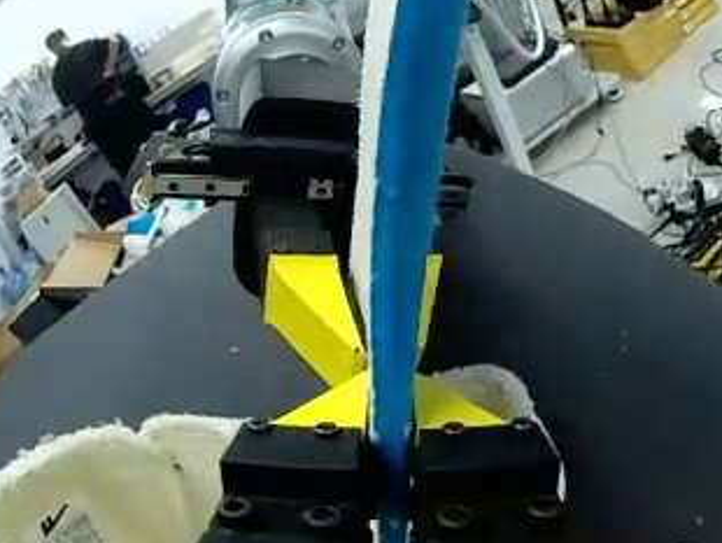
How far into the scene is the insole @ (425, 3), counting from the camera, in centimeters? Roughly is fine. 5 centimeters
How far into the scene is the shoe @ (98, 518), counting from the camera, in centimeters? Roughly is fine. 14 centimeters
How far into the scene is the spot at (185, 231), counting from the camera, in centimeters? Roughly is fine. 61 centimeters
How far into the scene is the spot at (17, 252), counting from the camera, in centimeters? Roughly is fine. 361 centimeters
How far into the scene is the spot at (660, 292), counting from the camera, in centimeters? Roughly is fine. 21 centimeters
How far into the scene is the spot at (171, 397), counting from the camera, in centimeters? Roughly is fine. 35 centimeters
